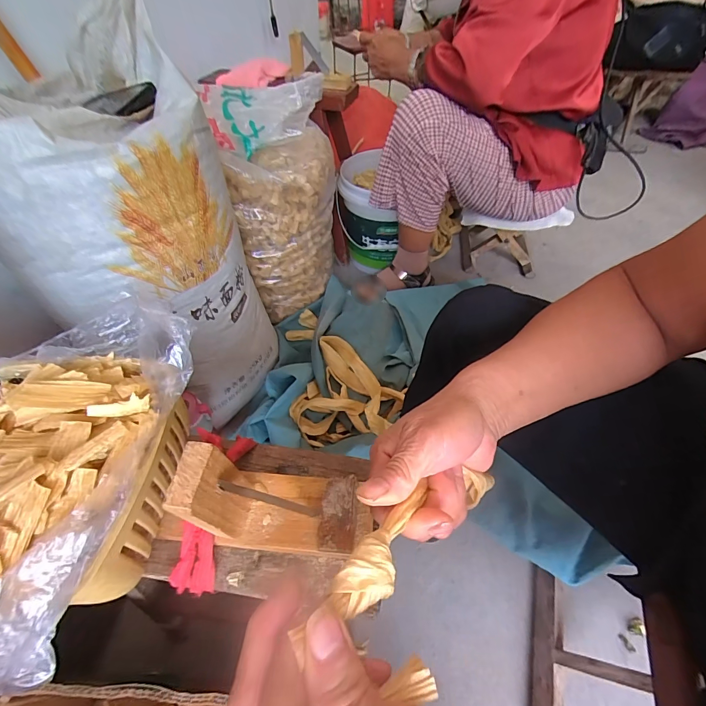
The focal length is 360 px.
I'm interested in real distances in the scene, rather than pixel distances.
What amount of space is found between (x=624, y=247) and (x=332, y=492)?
51.89 inches

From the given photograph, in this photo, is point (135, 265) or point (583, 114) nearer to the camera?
point (135, 265)

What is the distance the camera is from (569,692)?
501 millimetres

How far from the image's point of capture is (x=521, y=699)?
0.507 m

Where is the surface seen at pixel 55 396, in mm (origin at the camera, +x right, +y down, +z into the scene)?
(-225, 33, 273)

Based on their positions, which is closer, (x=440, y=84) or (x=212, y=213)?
(x=212, y=213)

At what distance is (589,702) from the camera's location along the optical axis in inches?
19.52

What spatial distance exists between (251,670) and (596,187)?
172.6cm

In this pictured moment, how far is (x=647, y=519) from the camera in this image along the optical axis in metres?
0.365

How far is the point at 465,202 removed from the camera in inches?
32.99

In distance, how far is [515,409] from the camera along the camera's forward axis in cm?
27.2

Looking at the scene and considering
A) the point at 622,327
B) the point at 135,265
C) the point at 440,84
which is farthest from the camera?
the point at 440,84

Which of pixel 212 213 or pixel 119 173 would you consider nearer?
pixel 119 173

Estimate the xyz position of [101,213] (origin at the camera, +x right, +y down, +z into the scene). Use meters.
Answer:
(-0.282, -0.156, 0.404)

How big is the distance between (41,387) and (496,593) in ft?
2.187

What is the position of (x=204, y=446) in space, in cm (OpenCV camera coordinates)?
(-9.7, 6.1, 23.6)

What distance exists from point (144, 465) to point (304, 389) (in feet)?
1.667

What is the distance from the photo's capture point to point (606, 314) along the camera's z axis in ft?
0.955

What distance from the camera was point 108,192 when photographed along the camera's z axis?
1.302 feet

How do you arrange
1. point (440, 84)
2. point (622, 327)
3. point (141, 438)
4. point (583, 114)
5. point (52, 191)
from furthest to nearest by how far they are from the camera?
point (583, 114) → point (440, 84) → point (52, 191) → point (622, 327) → point (141, 438)

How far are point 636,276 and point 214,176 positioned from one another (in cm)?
51.4

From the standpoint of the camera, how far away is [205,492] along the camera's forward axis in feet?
0.762

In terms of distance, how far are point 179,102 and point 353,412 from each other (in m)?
0.534
